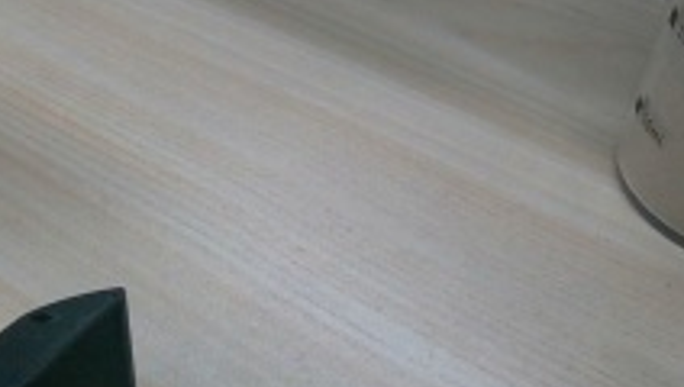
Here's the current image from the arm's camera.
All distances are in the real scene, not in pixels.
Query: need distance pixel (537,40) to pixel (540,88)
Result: My estimate is 2 cm.
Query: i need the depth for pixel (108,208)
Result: Around 16 cm.
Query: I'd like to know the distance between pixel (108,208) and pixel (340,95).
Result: ~7 cm
